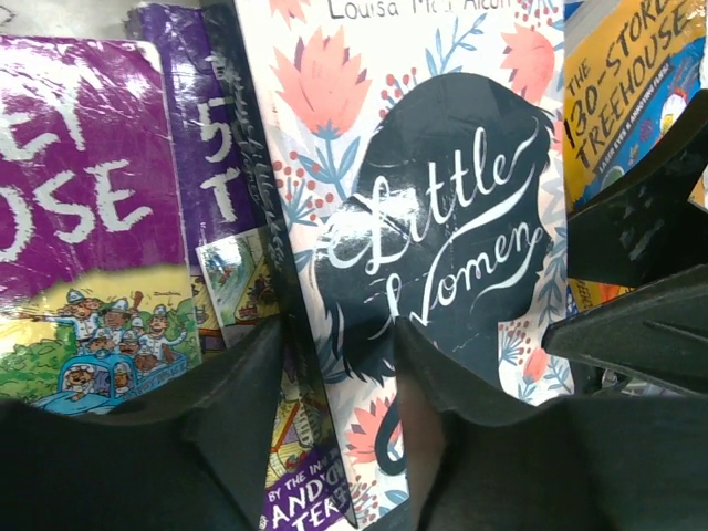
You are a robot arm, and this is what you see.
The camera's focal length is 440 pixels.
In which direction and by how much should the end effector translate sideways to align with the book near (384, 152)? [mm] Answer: The left-right offset of the book near (384, 152) with respect to the end effector is 15 mm to the right.
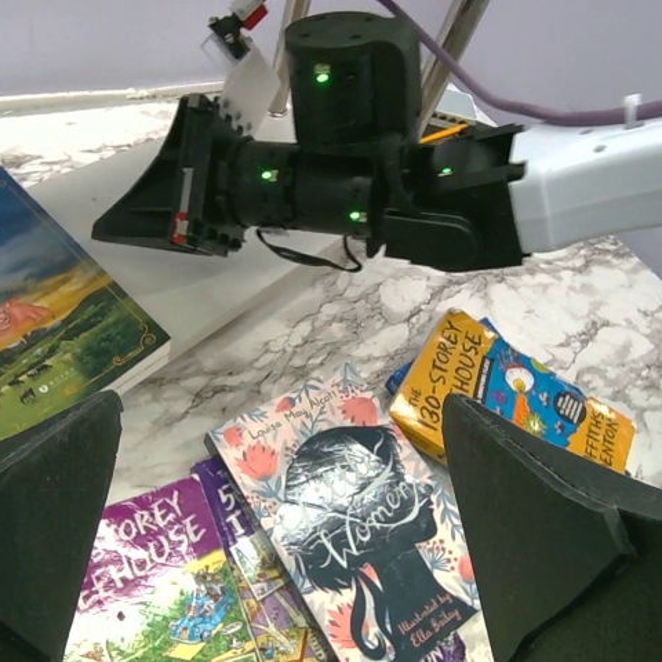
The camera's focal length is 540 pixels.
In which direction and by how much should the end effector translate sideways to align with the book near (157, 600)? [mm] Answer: The left-right offset of the book near (157, 600) with respect to the end effector is 85 mm to the left.
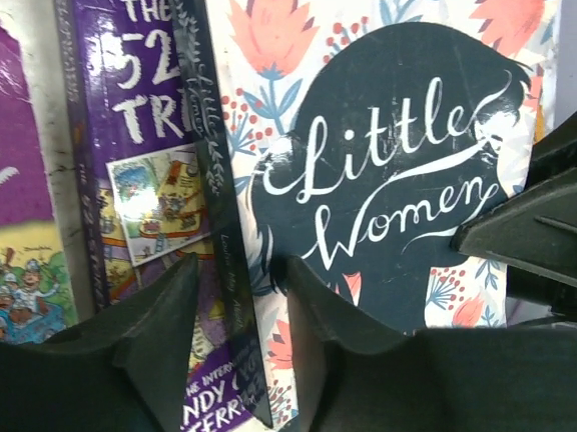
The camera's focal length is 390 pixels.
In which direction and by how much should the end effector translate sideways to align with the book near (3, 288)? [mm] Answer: The left-right offset of the book near (3, 288) with respect to the end effector is 64 mm to the left.
